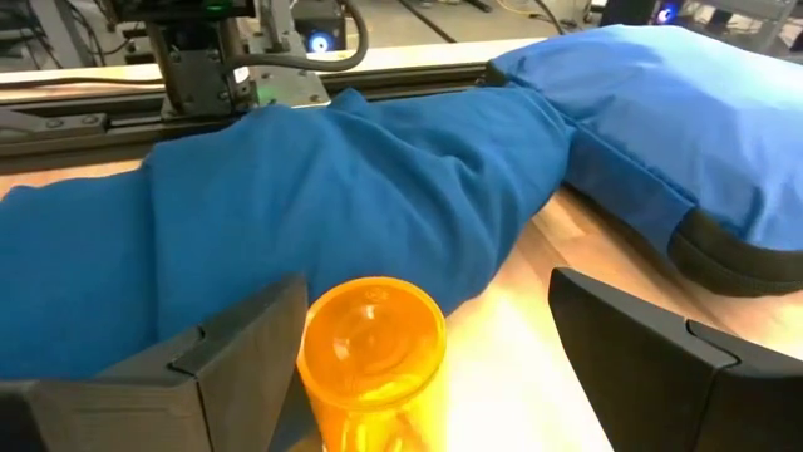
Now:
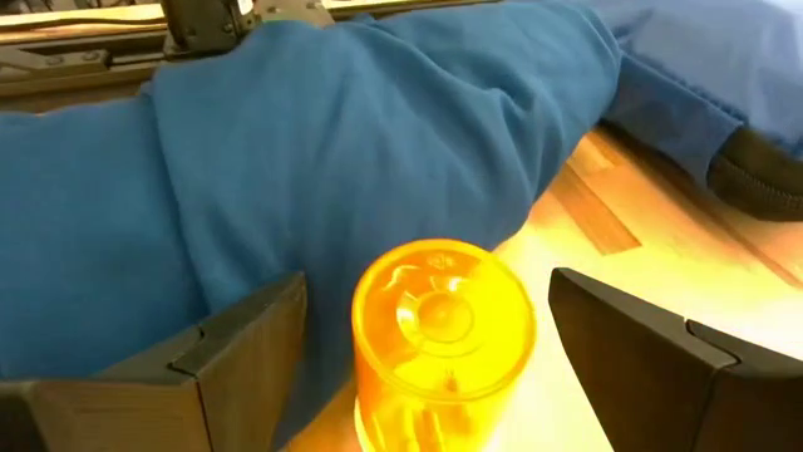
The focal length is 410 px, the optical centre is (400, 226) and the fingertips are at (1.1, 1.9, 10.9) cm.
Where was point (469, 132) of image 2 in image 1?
[426, 190]
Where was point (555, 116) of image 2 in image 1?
[509, 178]
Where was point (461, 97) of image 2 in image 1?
[418, 162]
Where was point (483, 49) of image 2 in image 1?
[440, 126]
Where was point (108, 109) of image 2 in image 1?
[110, 182]
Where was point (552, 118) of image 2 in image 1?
[507, 180]
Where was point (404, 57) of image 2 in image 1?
[369, 132]
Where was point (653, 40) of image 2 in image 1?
[616, 123]
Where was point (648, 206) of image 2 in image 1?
[614, 270]
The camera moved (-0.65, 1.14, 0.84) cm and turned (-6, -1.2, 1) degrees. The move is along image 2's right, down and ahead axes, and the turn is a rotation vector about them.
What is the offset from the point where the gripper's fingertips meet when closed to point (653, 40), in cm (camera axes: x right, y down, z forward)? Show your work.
Match in image 1: (616, 123)
Lens distortion: small
Without the rotation = (616, 123) rotated by (6, 1.2, -1) degrees = (632, 70)
Parallax in y = 70 - 40 = 30 px
Pixels from centre = 70 - 226 = -156 px
Depth = (focal length * move down - pixels from centre * move ahead) / parallax = (410 * 1.14 - (-156) * 0.84) / 30 = (467.4 - (-131.04)) / 30 = 598.44 / 30 = 19.9 cm
Right of the camera ≈ 12.5 cm
Down from the camera ≈ -9.1 cm
Offset = (right, down, depth) - fingertips = (12.5, -9.1, 19.9) - (1.1, 1.9, 10.9) = (11.4, -11.0, 9.0) cm
Is that point where the fingertips would close? no
